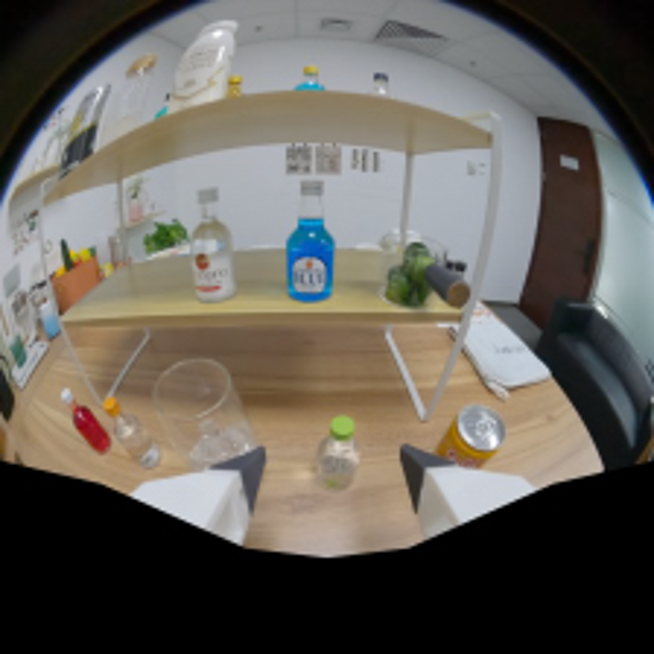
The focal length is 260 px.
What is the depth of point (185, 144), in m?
0.178
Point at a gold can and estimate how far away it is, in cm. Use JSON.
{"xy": [474, 433], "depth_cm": 17.1}
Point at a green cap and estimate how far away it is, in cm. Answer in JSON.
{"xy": [343, 427], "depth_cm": 17.8}
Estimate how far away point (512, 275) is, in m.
2.220
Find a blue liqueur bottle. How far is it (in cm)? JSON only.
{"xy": [310, 249], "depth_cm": 18.9}
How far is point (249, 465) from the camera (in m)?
0.100
